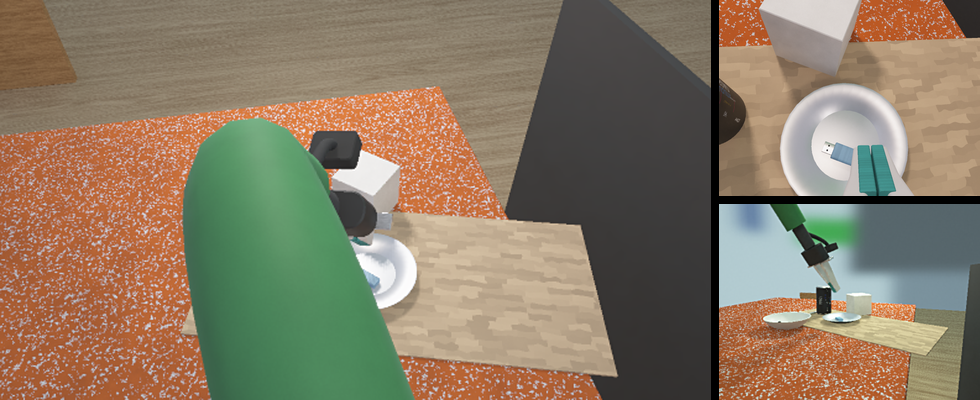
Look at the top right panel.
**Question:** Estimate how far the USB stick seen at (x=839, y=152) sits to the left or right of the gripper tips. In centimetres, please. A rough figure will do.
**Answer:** About 3 centimetres left, I think.

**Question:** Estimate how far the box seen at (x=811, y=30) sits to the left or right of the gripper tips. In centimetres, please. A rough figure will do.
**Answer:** About 5 centimetres left, I think.

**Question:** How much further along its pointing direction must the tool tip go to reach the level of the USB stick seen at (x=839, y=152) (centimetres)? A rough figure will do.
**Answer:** About 9 centimetres along the axis.

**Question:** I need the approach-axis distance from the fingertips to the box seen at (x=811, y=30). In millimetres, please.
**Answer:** Estimated 84 millimetres.

